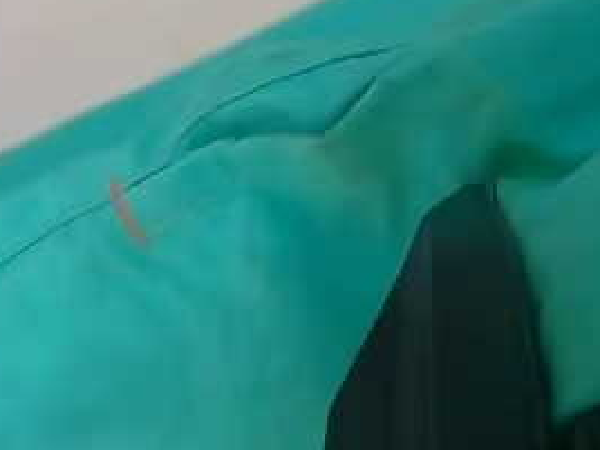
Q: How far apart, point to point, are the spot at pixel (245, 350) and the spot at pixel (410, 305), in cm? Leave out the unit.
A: 5.9
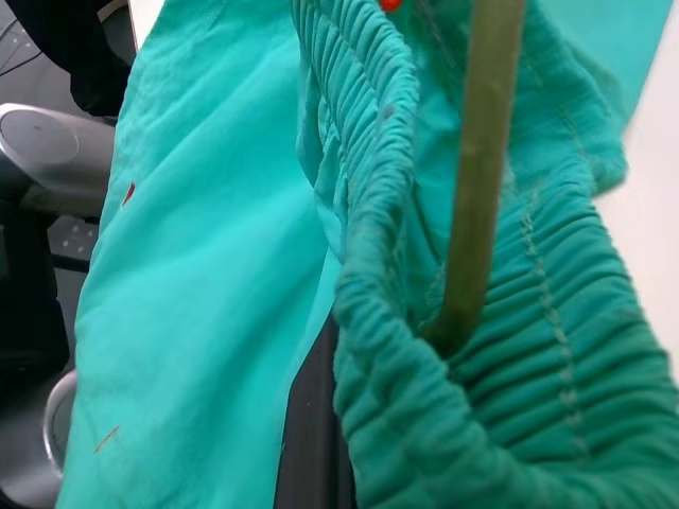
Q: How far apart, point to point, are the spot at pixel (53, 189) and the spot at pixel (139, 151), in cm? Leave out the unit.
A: 21.0
